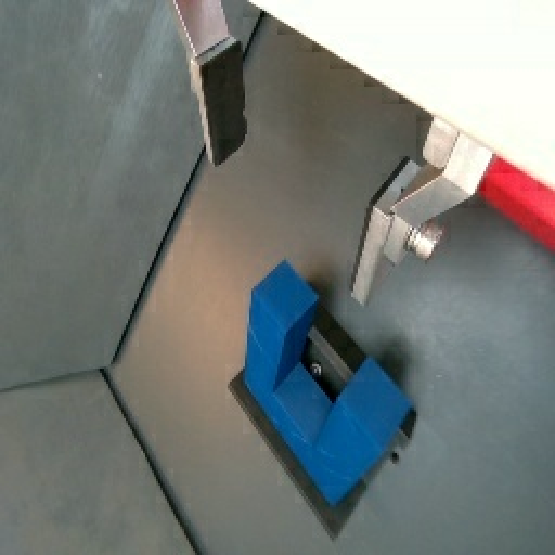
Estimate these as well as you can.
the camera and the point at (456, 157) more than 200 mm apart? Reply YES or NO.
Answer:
NO
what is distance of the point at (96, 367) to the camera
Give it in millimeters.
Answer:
401
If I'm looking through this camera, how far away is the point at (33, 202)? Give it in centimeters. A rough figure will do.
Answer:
33
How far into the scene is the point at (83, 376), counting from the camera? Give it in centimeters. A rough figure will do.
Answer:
41
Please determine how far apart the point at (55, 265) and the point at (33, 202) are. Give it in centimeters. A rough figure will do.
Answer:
5
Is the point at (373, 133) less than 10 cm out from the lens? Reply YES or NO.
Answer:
NO
